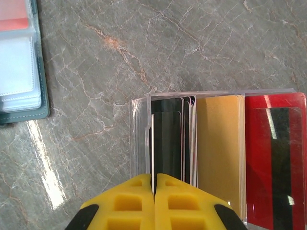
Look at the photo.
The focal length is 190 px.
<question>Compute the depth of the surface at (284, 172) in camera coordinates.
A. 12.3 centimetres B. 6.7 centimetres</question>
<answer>A. 12.3 centimetres</answer>
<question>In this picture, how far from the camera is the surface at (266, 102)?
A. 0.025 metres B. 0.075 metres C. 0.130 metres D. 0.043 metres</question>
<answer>C. 0.130 metres</answer>
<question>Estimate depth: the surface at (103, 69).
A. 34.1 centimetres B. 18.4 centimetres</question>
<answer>B. 18.4 centimetres</answer>
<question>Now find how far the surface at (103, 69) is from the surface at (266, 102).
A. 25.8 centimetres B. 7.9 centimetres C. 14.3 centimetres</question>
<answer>C. 14.3 centimetres</answer>
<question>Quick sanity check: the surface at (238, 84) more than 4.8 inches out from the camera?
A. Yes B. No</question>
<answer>A. Yes</answer>
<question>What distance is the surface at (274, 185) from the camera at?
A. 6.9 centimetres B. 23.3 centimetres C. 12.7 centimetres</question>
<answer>C. 12.7 centimetres</answer>
